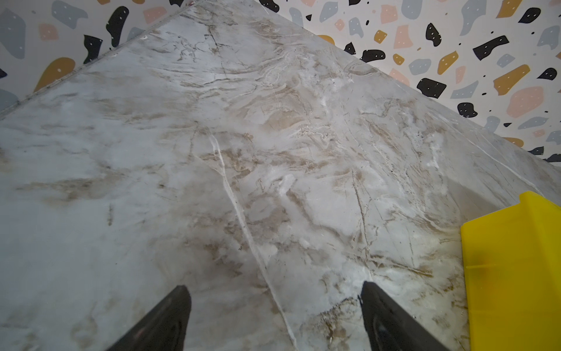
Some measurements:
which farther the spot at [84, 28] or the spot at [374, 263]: the spot at [84, 28]
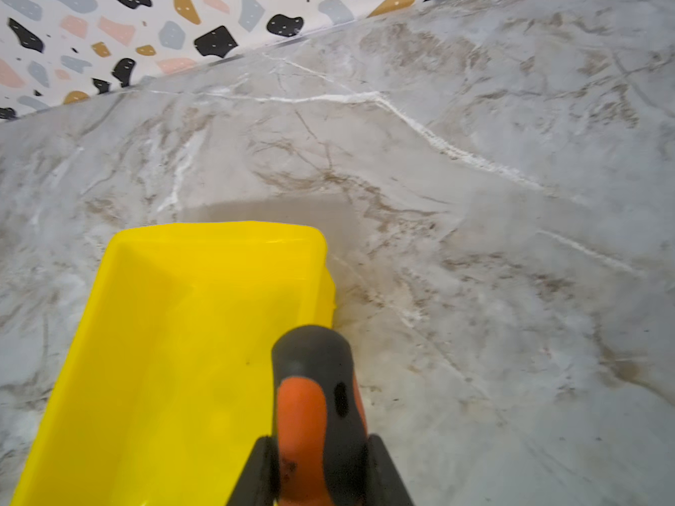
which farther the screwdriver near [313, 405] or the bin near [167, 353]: the bin
